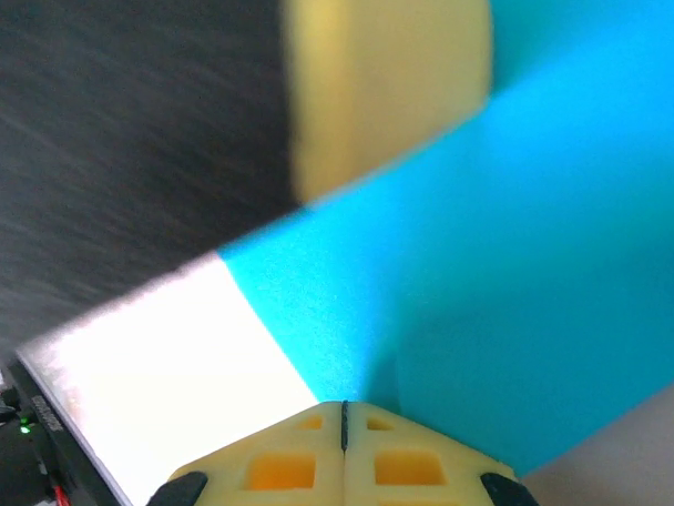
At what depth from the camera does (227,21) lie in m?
0.033

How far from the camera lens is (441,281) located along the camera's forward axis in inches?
2.93

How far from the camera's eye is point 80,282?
0.117 ft

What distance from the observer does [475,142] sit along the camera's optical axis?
0.066m

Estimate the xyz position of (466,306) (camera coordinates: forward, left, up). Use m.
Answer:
(0.073, -0.022, -0.009)

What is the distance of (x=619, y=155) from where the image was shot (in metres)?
0.055

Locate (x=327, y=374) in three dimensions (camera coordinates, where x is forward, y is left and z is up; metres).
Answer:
(0.098, 0.002, -0.027)

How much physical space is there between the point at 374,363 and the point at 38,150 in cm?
6.9

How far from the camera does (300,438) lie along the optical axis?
72mm

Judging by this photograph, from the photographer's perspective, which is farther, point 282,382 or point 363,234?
point 282,382

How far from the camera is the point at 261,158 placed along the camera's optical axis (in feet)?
0.118

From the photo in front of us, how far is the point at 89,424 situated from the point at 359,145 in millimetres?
286

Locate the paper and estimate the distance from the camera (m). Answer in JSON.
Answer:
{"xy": [543, 233], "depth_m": 0.063}

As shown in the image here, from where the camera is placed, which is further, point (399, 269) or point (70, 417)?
point (70, 417)

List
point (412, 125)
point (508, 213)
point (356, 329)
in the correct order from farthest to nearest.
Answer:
point (356, 329) > point (508, 213) > point (412, 125)

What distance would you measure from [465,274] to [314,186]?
0.138ft

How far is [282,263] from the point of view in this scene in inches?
3.96

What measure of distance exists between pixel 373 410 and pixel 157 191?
6.3 centimetres
